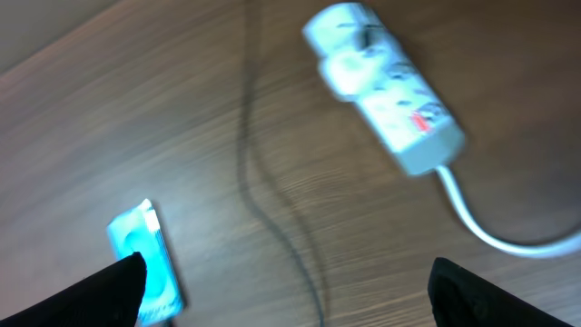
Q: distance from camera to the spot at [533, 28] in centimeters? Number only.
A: 30.2
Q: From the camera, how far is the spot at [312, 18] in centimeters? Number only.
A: 36.0
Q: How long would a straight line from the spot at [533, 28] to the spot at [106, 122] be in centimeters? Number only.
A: 53.4
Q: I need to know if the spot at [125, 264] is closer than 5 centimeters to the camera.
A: No
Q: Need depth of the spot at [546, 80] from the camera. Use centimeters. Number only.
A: 29.5
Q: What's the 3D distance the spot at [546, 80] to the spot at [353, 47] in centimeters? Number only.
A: 20.1
